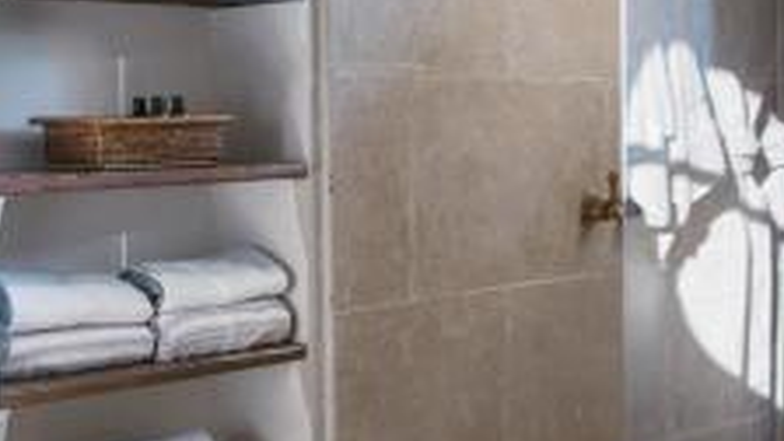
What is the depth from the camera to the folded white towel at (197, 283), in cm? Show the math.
Edges: (140, 289), (289, 267)
Actual span parallel to the image plane: about 25.5 cm
Apparent span = sqrt((289 - 140)^2 + (289 - 267)^2) = 151 px
Focal length: about 1390 px
Depth = focal length * actual span / apparent span = 1390 * 25.5 / 151 = 234.7 cm
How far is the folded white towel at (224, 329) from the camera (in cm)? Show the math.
Edges: (154, 339), (295, 319)
Actual span parallel to the image plane: about 24.0 cm
Apparent span = sqrt((295 - 154)^2 + (339 - 319)^2) = 142 px
Depth = focal length * actual span / apparent span = 1390 * 24.0 / 142 = 234.9 cm
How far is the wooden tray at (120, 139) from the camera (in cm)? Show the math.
Edges: (41, 143), (228, 142)
Actual span parallel to the image plane: about 29.4 cm
Apparent span = sqrt((228 - 41)^2 + (143 - 142)^2) = 187 px
Depth = focal length * actual span / apparent span = 1390 * 29.4 / 187 = 218.5 cm
